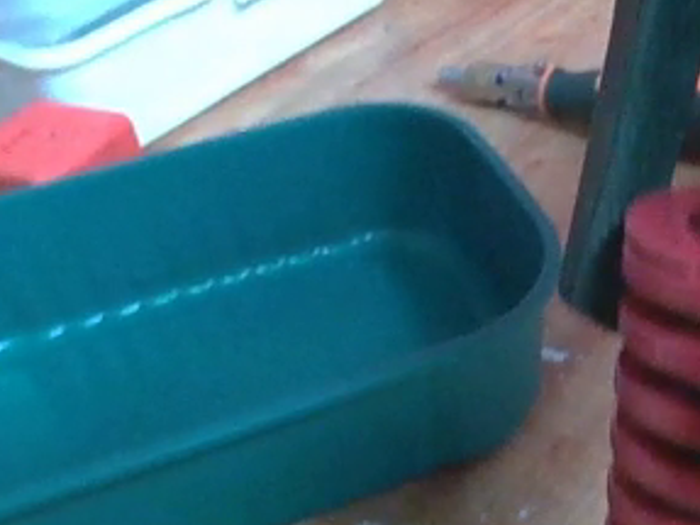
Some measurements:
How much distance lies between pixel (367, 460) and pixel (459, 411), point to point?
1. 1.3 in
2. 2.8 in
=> 1
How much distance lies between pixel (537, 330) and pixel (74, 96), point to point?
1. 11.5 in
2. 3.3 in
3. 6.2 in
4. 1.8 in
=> 1
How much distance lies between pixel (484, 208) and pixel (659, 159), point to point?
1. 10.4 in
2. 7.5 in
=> 1
